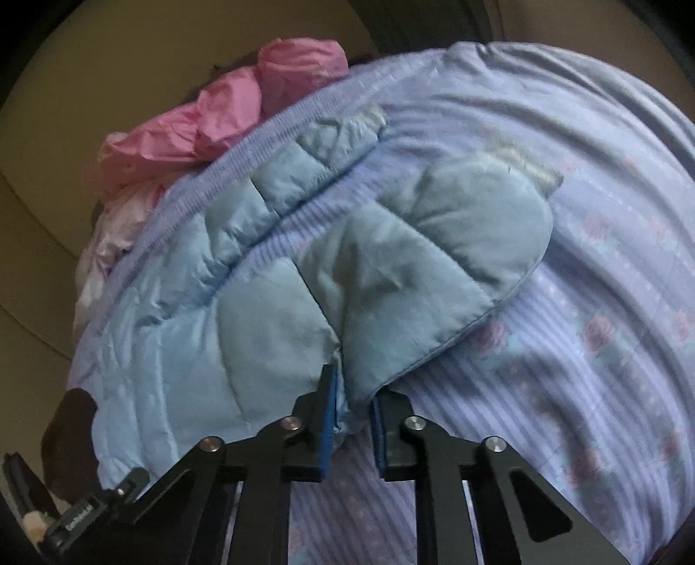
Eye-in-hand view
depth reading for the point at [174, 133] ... 18.0 inches
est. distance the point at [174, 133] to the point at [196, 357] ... 24.7 inches
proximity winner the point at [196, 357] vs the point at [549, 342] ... the point at [549, 342]
